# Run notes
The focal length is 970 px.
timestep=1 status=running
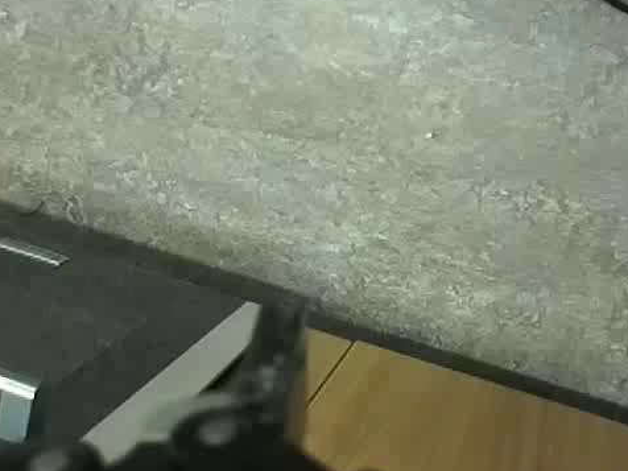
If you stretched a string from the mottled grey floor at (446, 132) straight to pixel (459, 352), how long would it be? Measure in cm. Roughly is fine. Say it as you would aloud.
twenty-nine centimetres
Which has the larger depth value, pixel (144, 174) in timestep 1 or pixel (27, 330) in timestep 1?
pixel (144, 174) in timestep 1
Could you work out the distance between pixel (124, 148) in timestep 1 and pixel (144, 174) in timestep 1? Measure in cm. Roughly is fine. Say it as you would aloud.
four centimetres
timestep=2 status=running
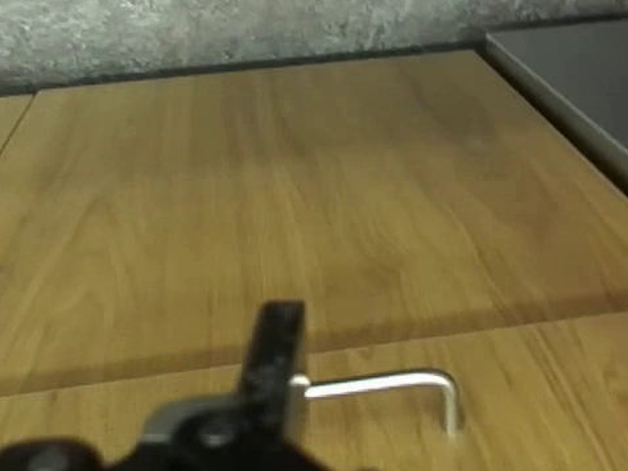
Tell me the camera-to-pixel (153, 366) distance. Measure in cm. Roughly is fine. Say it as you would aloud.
forty-nine centimetres
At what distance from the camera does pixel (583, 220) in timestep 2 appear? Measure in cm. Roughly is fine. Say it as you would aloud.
sixty centimetres
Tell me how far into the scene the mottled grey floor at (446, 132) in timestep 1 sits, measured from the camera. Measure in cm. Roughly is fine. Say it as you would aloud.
one hundred twenty-one centimetres
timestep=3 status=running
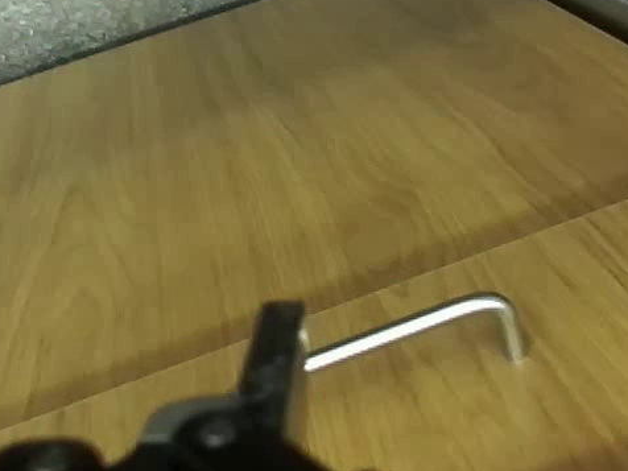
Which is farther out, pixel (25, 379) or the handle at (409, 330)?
pixel (25, 379)
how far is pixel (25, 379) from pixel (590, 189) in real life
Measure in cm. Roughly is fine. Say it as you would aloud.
twenty-seven centimetres
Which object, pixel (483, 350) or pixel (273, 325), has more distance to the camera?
pixel (483, 350)
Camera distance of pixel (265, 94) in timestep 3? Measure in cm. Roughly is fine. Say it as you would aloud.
sixty-nine centimetres
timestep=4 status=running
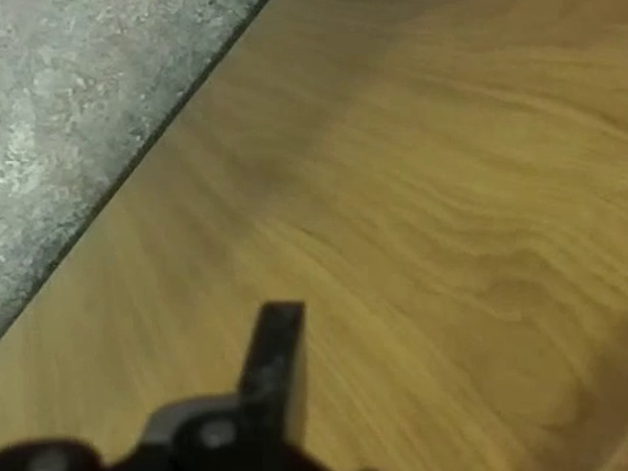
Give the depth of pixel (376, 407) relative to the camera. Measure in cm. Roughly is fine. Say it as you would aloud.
thirty-three centimetres
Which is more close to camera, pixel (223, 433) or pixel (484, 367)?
pixel (223, 433)
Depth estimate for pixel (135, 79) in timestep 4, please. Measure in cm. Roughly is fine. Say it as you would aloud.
eighty-six centimetres
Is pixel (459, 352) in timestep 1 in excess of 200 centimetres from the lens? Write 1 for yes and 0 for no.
0
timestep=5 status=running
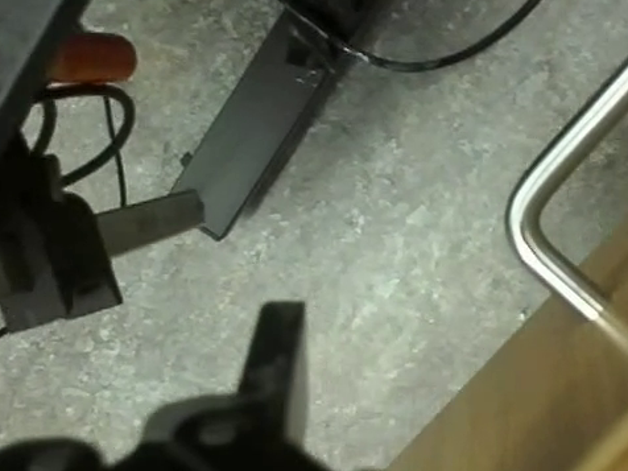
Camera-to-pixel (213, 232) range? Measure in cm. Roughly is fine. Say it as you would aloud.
ninety-eight centimetres
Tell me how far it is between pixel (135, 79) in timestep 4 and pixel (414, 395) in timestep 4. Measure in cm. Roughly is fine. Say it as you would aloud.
sixty centimetres
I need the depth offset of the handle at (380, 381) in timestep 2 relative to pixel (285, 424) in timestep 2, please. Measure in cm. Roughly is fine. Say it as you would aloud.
twenty-eight centimetres
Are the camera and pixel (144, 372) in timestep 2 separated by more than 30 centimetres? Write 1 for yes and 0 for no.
1
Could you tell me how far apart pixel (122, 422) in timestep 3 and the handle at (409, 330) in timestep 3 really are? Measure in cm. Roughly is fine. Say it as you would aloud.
twelve centimetres
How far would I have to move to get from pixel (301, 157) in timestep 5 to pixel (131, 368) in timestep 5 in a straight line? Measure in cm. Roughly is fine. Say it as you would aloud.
thirty-one centimetres
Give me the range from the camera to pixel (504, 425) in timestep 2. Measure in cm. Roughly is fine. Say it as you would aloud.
forty-one centimetres
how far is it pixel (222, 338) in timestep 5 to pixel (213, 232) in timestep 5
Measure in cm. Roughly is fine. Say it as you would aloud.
fifteen centimetres
